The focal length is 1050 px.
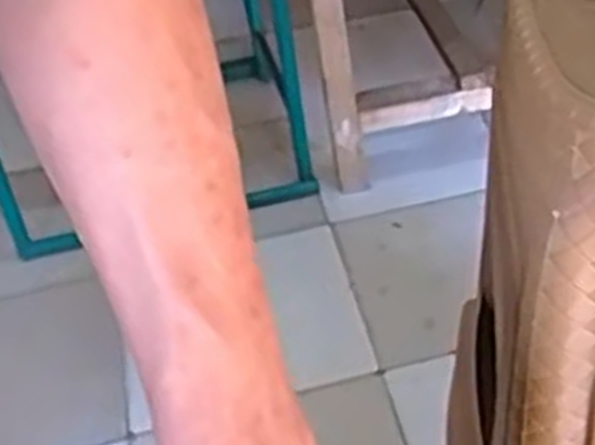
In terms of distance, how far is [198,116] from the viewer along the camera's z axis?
0.375m

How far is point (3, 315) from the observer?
1469mm

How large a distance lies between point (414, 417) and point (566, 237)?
2.621ft

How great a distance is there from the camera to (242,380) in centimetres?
38.3

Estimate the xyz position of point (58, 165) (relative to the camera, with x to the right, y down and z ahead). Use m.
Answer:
(-0.082, -0.020, 0.381)

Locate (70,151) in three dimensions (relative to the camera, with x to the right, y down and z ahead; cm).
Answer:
(-7.7, -2.5, 37.6)

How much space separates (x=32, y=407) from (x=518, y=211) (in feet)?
3.060

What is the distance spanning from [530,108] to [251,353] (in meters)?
0.222

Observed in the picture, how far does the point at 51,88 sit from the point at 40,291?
3.820 ft

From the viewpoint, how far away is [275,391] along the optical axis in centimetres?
39.0

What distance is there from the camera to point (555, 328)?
1.748ft

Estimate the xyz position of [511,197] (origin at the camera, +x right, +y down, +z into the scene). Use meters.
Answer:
(0.117, -0.013, 0.565)

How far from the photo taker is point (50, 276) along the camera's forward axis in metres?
1.512

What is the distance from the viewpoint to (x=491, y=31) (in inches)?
78.55

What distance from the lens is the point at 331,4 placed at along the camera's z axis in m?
1.387

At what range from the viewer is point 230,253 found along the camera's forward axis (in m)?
0.385

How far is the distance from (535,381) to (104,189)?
283mm

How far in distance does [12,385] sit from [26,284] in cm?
17.3
